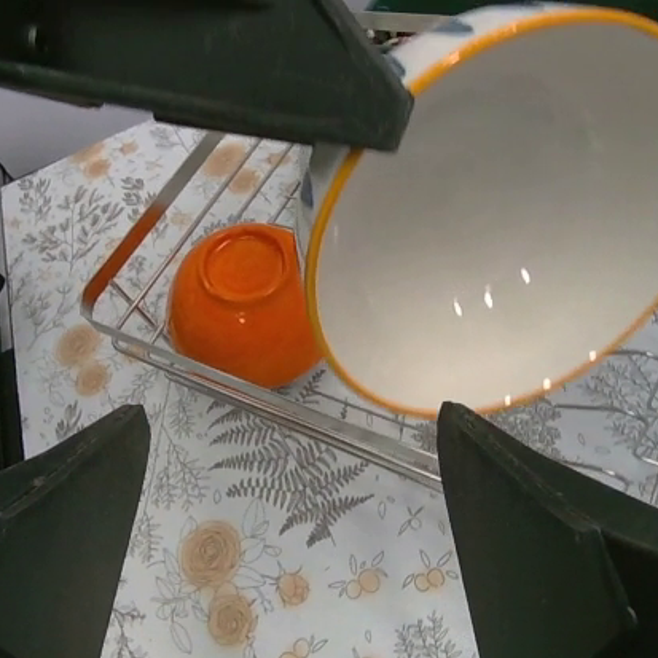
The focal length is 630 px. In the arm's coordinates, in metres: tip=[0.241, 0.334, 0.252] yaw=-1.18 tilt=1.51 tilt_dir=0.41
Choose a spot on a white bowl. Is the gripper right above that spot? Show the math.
White bowl: at (489, 255)
Going straight down, the gripper lands at: (401, 629)
Offset right in the image ≈ 0.057 m
Offset up in the image ≈ 0.065 m
Image right, in the arm's axes = (cos(yaw), sin(yaw)) = (cos(-1.18), sin(-1.18)) = (0.381, -0.925)
Image up, in the arm's axes = (-sin(yaw), cos(yaw)) = (0.925, 0.381)
Move = offset right · image right + offset up · image up = 0.057 · (0.381, -0.925) + 0.065 · (0.925, 0.381) = (0.082, -0.028) m
Target = tip + move = (0.241, 0.334) + (0.082, -0.028) = (0.323, 0.306) m
Length of the move = √(0.082² + (-0.028)²) = 0.087 m
Lined up (within 0.02 m)? 0.087 ≥ 0.02, so no
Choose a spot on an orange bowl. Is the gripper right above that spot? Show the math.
Orange bowl: at (238, 308)
Going straight down, the gripper lands at: (401, 629)
Offset right in the image ≈ -0.070 m
Offset up in the image ≈ 0.159 m
Image right, in the arm's axes = (cos(yaw), sin(yaw)) = (cos(-1.18), sin(-1.18)) = (0.381, -0.925)
Image up, in the arm's axes = (-sin(yaw), cos(yaw)) = (0.925, 0.381)
Move = offset right · image right + offset up · image up = -0.070 · (0.381, -0.925) + 0.159 · (0.925, 0.381) = (0.120, 0.125) m
Target = tip + move = (0.241, 0.334) + (0.120, 0.125) = (0.361, 0.459) m
Length of the move = √(0.120² + 0.125²) = 0.173 m
Lined up (within 0.02 m)? 0.173 ≥ 0.02, so no
